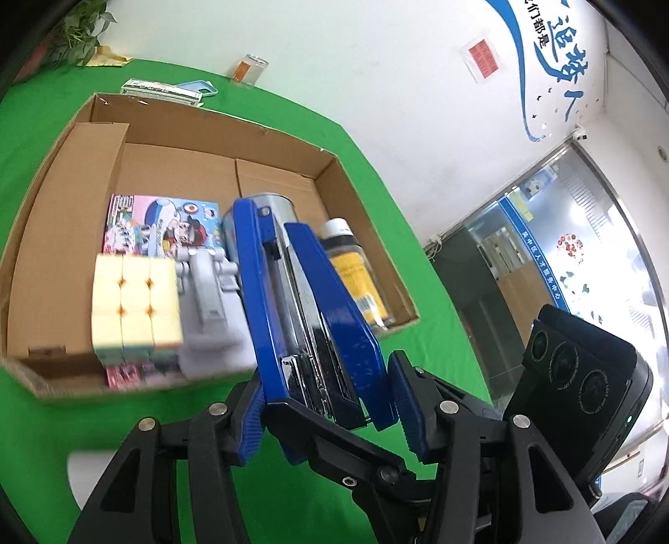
Prompt: Locate the pale cube and estimate the distance from the camera (cm).
Response: column 136, row 301, 11 centimetres

Prompt: What's the z-distance of pixel column 447, row 238 from the camera (cm)? Roughly is fine. Leave out the unit.
Response: 276

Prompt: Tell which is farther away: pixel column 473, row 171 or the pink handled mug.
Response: Not visible

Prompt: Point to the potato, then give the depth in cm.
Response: Not visible

Prompt: How far is the cardboard box at column 209, row 121 from where the picture was taken (cm)? Roughly is fine. Leave out the unit.
Response: 28

